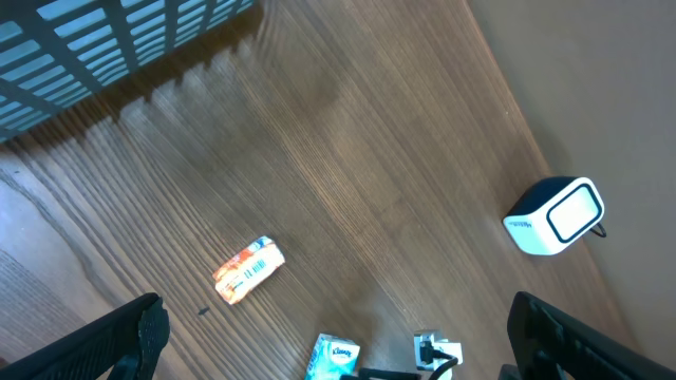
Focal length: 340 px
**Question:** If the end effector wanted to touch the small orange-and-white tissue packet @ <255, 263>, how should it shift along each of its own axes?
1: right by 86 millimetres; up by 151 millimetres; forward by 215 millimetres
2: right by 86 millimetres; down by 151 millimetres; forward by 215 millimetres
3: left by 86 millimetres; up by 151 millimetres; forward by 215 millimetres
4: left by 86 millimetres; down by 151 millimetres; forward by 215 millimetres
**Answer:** 4

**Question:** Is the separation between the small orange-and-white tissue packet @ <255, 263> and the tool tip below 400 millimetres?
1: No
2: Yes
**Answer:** 2

